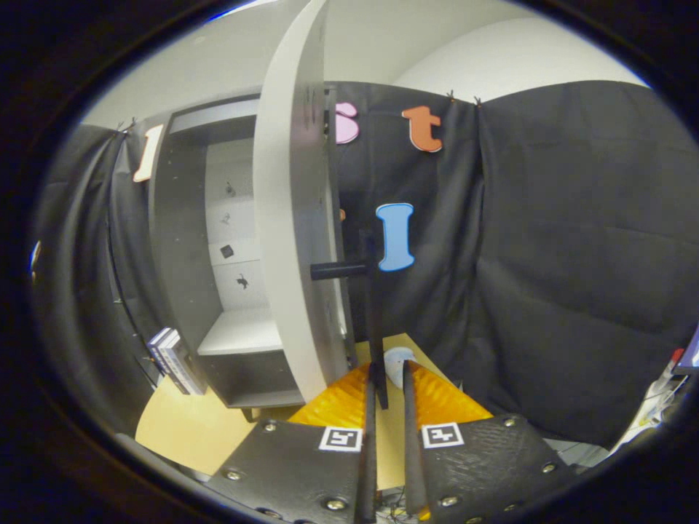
### Tell me whether pixel [376, 217] is closer to the camera than pixel [226, 183]. Write 1 for yes and 0 for no.
0

### Pixel [464, 373] is how far from the camera? Round it.
Pixel [464, 373] sits about 38 inches away.

### What's the front-to-back distance from pixel [225, 313] to pixel [406, 316], relative to the camera? Round it.
11 inches, approximately.

### How far apart, point to point, are pixel [225, 313] and the pale shelf at [240, 333]? Round it.
roughly 7 inches

### What's the depth to the pale shelf at [240, 333]? Round it.
I'd estimate 20 inches.

